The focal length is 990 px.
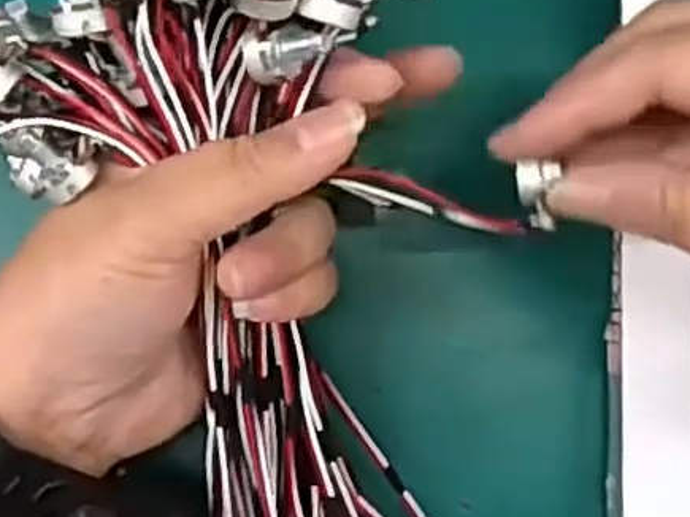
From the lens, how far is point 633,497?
1.036 feet

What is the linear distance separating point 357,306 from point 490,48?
123 mm

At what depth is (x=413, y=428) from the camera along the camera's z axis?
1.127 feet

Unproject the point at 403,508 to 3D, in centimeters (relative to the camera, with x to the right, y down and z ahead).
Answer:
(1.7, 7.7, 31.6)

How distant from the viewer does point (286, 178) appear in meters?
0.248

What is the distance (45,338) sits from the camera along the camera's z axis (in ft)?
0.786

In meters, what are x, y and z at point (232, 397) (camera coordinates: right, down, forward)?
(-0.031, 0.037, 0.270)

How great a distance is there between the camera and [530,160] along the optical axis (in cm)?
26.0

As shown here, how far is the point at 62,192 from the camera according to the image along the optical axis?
0.800 ft

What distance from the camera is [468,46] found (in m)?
0.395

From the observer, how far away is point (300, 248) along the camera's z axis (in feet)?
0.861

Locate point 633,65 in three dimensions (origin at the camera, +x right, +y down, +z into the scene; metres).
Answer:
(0.068, -0.046, 0.238)

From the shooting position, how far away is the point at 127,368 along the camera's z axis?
24.9cm
